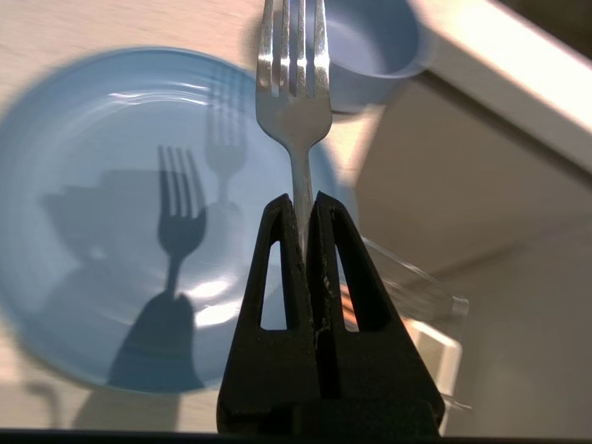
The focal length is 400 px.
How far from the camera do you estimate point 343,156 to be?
308 mm

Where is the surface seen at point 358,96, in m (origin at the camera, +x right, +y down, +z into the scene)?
(0.045, -0.094, 0.306)

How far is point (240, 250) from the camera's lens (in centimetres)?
23.9

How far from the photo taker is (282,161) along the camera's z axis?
10.44 inches

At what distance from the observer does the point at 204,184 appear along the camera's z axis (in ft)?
0.786

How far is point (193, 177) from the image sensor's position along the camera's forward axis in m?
0.238

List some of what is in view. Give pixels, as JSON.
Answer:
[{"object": "fork", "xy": [294, 93]}, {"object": "light-blue plate", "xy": [85, 204]}, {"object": "bowl", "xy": [372, 56]}]

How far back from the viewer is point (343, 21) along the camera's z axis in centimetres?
35.9

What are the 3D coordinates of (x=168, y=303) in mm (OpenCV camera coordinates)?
(-72, 45, 220)

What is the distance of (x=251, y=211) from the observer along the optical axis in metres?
0.249

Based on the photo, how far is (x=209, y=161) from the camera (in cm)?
24.3
